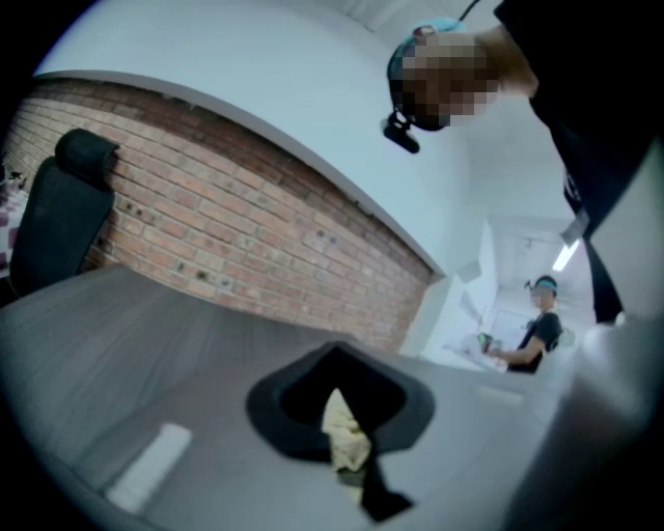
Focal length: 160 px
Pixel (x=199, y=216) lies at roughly 17.3 in from the camera.
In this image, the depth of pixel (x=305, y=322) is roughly 28.3 in.
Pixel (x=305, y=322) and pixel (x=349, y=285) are 11.2 in apart.
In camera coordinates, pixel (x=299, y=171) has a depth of 22.7 in.
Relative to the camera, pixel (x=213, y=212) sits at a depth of 18.1 in.
